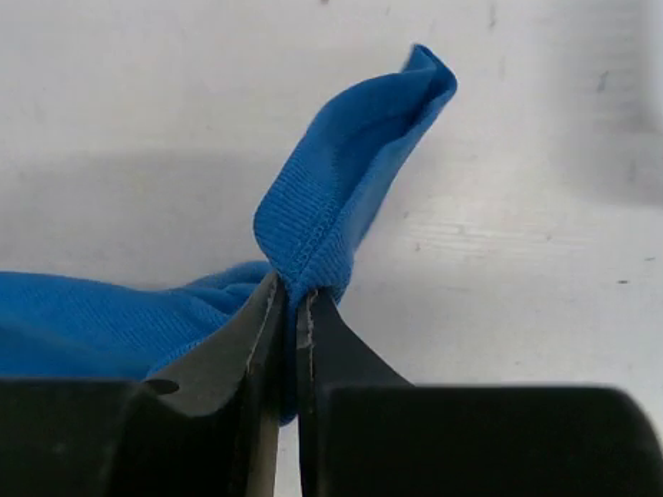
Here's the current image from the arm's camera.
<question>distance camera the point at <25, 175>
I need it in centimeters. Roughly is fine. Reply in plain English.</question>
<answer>The point at <25, 175> is at a depth of 38 centimeters.</answer>
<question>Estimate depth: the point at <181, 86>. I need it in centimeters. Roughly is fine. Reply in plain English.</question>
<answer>The point at <181, 86> sits 37 centimeters from the camera.</answer>
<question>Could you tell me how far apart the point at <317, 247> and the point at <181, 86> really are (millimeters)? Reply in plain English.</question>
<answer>The vector from the point at <317, 247> to the point at <181, 86> has a length of 269 millimeters.</answer>
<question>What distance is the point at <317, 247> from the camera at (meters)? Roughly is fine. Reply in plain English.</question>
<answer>The point at <317, 247> is at a depth of 0.14 meters.</answer>
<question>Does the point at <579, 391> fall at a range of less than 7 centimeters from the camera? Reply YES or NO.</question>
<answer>YES</answer>
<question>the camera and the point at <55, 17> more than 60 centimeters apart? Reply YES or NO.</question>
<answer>NO</answer>
